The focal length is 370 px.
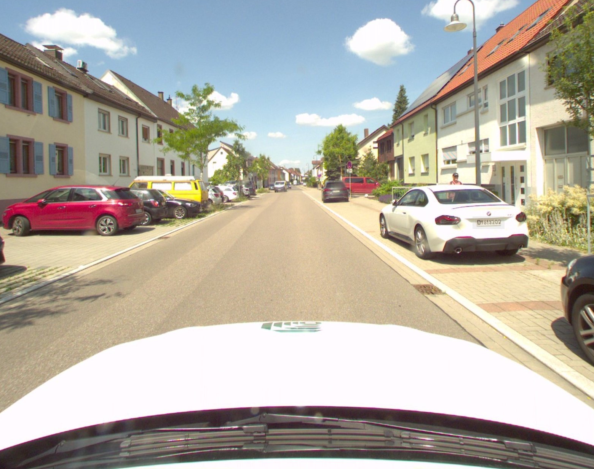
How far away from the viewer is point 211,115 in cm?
2289

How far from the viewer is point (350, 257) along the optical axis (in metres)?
7.78

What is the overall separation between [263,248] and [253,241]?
1323 millimetres

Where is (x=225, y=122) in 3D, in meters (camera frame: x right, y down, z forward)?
(-4.34, -6.67, 21.51)

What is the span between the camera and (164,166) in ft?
111

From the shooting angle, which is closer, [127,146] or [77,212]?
[77,212]

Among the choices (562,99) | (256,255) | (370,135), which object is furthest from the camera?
(370,135)

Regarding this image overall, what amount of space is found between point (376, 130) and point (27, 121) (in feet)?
188

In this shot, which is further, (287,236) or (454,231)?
(287,236)

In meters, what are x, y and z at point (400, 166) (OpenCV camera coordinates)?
(10.11, -6.64, 35.98)

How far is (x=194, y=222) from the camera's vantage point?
15.7 meters

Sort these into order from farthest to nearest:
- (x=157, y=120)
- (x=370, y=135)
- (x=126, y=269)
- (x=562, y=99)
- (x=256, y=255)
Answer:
(x=370, y=135), (x=157, y=120), (x=256, y=255), (x=126, y=269), (x=562, y=99)

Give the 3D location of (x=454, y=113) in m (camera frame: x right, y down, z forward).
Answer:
(10.22, -7.75, 23.47)

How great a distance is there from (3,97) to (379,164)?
3346 centimetres

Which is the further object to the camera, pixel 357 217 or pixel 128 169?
pixel 128 169

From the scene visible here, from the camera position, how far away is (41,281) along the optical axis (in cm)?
635

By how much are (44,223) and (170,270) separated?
737cm

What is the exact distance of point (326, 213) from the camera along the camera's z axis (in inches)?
719

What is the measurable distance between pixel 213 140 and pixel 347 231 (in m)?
12.9

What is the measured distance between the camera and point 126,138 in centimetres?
2602

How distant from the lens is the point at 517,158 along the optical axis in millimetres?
15596

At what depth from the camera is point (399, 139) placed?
3529 centimetres

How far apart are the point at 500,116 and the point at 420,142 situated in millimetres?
11176
